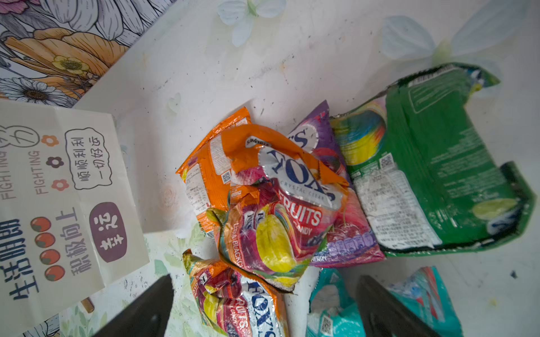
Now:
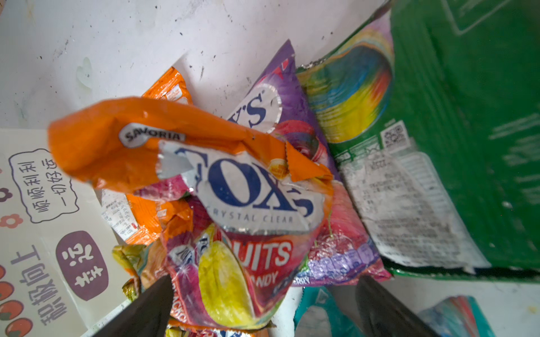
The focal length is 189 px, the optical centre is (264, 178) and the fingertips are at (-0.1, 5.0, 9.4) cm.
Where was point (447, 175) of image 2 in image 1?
[413, 183]
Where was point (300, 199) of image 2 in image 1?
[327, 191]
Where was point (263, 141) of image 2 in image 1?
[307, 157]
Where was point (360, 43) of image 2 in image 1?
[369, 109]
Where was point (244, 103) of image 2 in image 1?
[293, 134]
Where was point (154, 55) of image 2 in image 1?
[230, 97]
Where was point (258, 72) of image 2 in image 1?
[302, 116]
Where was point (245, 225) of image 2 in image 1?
[299, 194]
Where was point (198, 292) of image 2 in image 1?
[255, 245]
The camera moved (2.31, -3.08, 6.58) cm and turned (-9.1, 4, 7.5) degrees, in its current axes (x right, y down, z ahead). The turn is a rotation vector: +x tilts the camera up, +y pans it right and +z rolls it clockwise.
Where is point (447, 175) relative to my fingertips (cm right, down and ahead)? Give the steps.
Match in image 1: (413, 183)
Lens distortion: small
Without the rotation = (413, 183) rotated by (9.1, -4, -7.5) degrees = (392, 135)
Disparity in x = 392 - 447 = -55 px
Pixels from centre = 392 - 264 = 128 px
Depth = (focal length · move right - pixels from centre · move ahead) / disparity = (189 · 2.31 - 128 · 6.58) / (-55) = (436.59 - 842.24) / (-55) = -405.65 / (-55) = 7.4 cm
Right of the camera = (x - centre x) · depth / focal length = (447 - 264) · 7.4 / 189 = 7.2 cm
Down from the camera = (y - centre y) · depth / focal length = (175 - 178) · 7.4 / 189 = -0.1 cm
Offset = (right, down, depth) - fingertips = (7.2, -0.1, 7.4) - (-0.1, 5.0, 9.4) = (7.3, -5.1, -2.0) cm
Is that point where the fingertips would close? no
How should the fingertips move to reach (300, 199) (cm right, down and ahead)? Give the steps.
Match in image 1: (327, 191)
Lens distortion: small
Without the rotation = (327, 191) rotated by (9.1, -4, -7.5) degrees = (312, 154)
Disparity in y = 154 - 199 = -45 px
Pixels from centre = 154 - 178 = -24 px
Depth = (focal length · move down - pixels from centre · move ahead) / disparity = (189 · (-3.08) - (-24) · 6.58) / (-45) = (-582.12 - (-157.92)) / (-45) = -424.2 / (-45) = 9.4 cm
Right of the camera = (x - centre x) · depth / focal length = (300 - 264) · 9.4 / 189 = 1.8 cm
Down from the camera = (y - centre y) · depth / focal length = (199 - 178) · 9.4 / 189 = 1.0 cm
Offset = (right, down, depth) - fingertips = (1.8, 1.0, 9.4) - (-0.1, 5.0, 9.4) = (1.9, -4.0, 0.0) cm
Is that point where the fingertips would close? no
